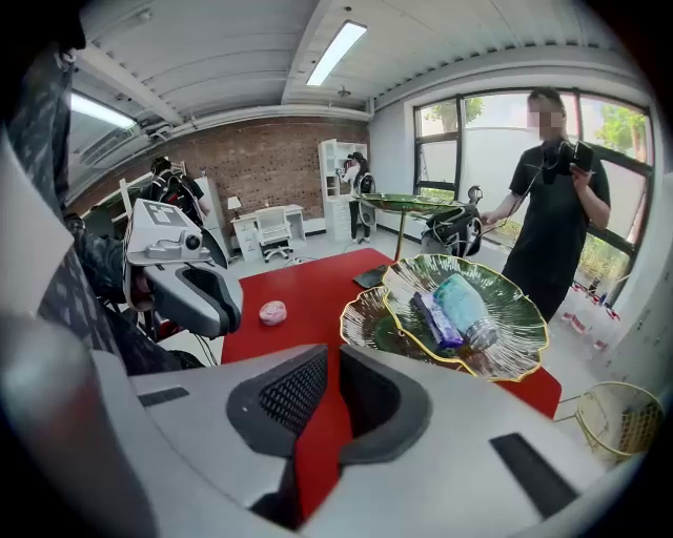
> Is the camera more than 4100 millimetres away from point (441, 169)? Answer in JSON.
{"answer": false}
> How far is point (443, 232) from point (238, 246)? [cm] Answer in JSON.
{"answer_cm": 351.4}
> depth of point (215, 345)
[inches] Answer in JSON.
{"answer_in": 45.7}
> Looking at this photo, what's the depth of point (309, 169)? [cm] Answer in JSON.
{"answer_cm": 298.7}
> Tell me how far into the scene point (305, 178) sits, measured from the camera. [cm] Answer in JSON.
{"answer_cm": 303.3}
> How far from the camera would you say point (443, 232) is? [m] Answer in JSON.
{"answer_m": 0.667}
